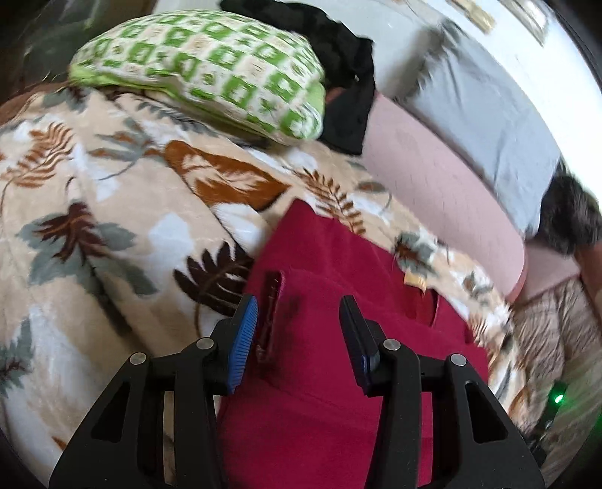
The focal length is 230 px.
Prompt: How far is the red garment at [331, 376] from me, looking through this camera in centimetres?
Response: 14.0 cm

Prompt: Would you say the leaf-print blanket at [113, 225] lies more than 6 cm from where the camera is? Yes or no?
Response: Yes

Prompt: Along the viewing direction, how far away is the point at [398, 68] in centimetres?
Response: 46.8 cm

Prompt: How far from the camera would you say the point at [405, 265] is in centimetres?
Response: 31.7 cm

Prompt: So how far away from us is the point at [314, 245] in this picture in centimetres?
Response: 19.0 cm

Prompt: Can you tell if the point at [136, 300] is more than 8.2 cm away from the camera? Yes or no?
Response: Yes

